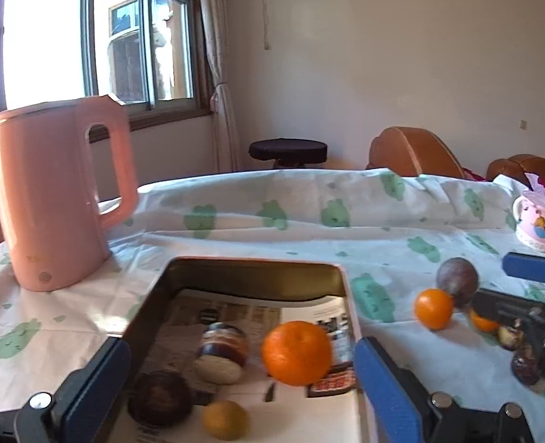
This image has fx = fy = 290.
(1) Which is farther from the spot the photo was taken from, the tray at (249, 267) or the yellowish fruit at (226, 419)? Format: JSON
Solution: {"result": "tray"}
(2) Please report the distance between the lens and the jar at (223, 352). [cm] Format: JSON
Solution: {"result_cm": 16.2}
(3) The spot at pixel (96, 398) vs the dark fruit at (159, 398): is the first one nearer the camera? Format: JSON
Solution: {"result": true}
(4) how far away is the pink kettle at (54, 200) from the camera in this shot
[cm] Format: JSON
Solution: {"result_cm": 25.0}
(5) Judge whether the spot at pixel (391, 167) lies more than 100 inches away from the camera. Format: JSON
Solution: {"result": false}
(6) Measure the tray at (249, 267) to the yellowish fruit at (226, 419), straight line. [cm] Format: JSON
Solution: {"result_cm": 13.0}
